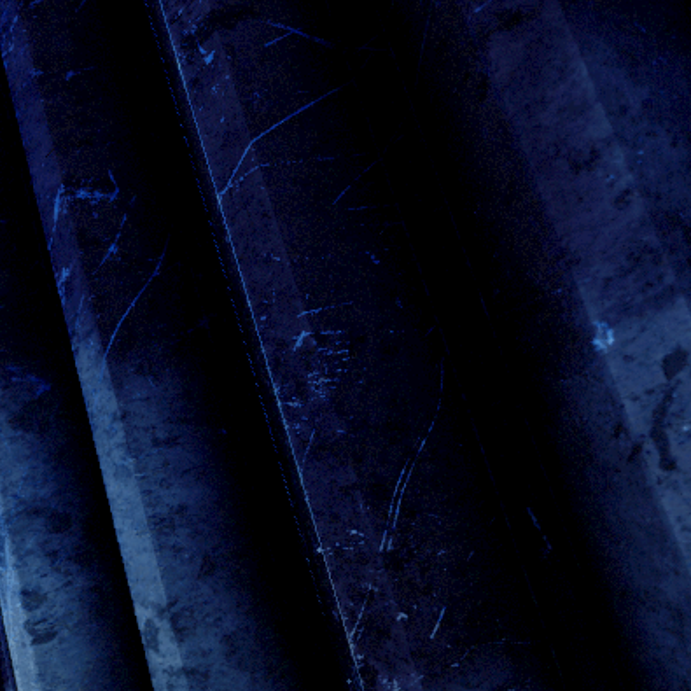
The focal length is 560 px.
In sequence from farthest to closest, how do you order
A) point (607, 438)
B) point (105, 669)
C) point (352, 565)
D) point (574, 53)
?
1. point (105, 669)
2. point (352, 565)
3. point (574, 53)
4. point (607, 438)

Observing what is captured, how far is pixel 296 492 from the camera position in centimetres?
99

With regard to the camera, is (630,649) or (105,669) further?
(105,669)

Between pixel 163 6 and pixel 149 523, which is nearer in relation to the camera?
pixel 149 523

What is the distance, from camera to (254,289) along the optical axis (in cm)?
100

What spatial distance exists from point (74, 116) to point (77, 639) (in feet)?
3.96

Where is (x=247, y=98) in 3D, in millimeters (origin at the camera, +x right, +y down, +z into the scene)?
(-162, -416, 1066)

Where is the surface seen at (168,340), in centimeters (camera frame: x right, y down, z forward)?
(-37, 0, 124)

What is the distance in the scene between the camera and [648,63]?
0.74m

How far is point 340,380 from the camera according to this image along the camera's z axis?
2.95ft

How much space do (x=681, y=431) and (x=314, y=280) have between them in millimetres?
593

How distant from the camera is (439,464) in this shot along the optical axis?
87cm

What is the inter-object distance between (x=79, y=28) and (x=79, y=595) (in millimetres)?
1339

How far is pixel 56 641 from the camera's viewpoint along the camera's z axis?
1299 millimetres

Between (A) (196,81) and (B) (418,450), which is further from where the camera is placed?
(A) (196,81)

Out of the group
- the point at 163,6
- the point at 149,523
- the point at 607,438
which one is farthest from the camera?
the point at 163,6

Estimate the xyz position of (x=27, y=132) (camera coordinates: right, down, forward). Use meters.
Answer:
(-0.72, -0.47, 1.44)

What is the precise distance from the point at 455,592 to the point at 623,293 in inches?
19.2

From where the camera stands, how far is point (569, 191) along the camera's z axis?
0.72m

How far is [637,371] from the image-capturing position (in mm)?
642

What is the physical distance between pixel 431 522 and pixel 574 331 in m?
0.36

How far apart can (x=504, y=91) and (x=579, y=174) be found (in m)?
0.16

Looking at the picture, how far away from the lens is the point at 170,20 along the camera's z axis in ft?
3.88
